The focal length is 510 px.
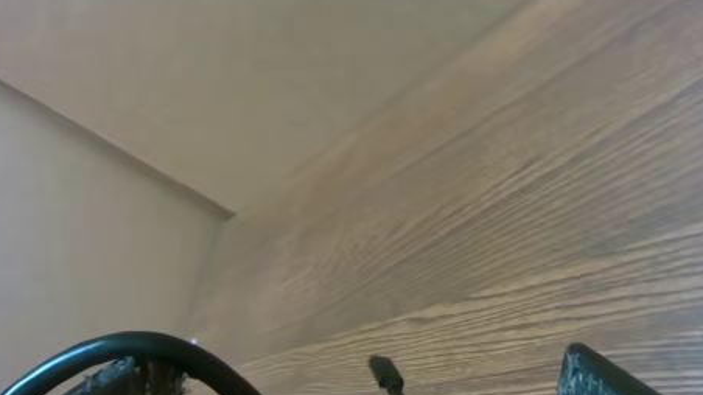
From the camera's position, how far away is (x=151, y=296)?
104.6 centimetres

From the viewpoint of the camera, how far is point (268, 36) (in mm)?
742

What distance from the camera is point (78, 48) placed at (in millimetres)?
850

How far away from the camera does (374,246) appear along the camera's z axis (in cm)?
61.8

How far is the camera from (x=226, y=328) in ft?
2.85

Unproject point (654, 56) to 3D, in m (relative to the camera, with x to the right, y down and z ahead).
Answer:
(0.255, -0.119, 0.408)

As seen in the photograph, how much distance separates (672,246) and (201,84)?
0.74 meters

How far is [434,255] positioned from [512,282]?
11.2cm

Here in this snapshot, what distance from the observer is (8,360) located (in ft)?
2.84

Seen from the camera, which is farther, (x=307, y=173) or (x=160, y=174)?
(x=160, y=174)

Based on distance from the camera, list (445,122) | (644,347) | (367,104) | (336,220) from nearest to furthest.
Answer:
1. (644,347)
2. (445,122)
3. (336,220)
4. (367,104)

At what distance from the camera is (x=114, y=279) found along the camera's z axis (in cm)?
101.4

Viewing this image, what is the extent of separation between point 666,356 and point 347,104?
24.08 inches

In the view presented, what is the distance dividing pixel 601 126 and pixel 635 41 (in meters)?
0.09

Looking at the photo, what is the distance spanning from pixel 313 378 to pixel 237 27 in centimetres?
49.9

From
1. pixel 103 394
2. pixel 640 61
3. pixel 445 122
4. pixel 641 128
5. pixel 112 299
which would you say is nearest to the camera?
pixel 103 394

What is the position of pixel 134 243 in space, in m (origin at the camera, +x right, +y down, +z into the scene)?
(-0.445, 0.094, 1.063)

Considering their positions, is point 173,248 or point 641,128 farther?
point 173,248

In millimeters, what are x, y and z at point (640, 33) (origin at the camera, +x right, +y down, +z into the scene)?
(258, -147, 433)

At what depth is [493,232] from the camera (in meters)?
0.46

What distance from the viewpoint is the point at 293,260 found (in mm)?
790

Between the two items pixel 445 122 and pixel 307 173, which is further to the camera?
pixel 307 173

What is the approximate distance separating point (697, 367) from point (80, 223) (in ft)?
3.39
